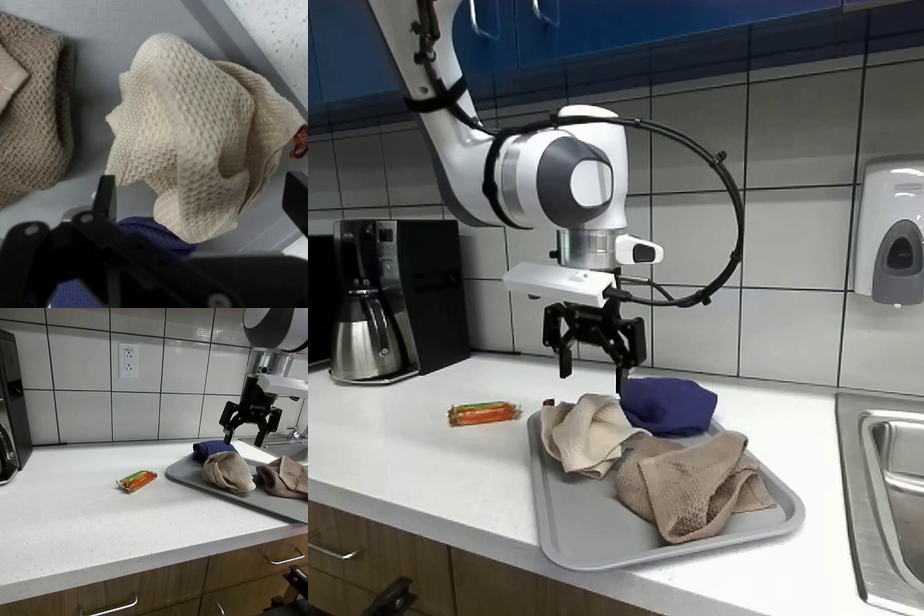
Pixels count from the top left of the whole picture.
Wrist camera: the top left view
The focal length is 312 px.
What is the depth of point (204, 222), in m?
0.217
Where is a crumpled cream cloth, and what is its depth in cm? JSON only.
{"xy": [193, 124], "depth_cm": 18.4}
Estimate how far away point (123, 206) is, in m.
0.303
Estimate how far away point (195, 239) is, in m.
0.232
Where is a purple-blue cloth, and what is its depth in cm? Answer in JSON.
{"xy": [160, 231], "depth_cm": 28.7}
